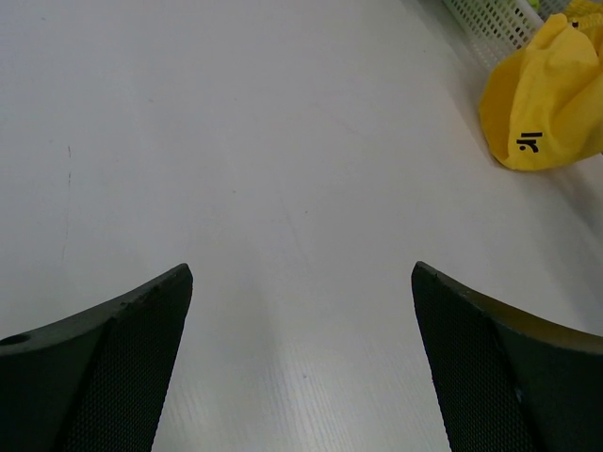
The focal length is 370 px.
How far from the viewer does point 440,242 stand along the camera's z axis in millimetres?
366

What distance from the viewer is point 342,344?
0.913ft

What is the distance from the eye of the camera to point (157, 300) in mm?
112

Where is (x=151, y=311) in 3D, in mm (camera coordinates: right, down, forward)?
(-46, 25, 107)

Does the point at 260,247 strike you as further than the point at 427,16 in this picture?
No

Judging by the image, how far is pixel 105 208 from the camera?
0.261 meters

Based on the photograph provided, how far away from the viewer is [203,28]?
0.386 metres

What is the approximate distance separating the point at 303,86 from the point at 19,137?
273mm

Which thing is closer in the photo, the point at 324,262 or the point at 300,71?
the point at 324,262

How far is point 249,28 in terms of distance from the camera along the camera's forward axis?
41.5cm

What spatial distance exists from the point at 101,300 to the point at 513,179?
1.616ft

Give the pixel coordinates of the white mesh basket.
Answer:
[485,24]

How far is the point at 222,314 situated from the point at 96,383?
0.180m

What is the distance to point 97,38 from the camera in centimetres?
33.0

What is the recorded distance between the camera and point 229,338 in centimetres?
25.0

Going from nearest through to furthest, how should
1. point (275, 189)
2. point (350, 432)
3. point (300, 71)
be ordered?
point (350, 432)
point (275, 189)
point (300, 71)

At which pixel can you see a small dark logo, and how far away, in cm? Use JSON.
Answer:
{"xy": [531, 143], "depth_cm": 47.1}

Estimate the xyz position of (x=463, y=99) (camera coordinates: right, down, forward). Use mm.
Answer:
(237, -194, 515)

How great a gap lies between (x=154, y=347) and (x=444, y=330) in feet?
0.298
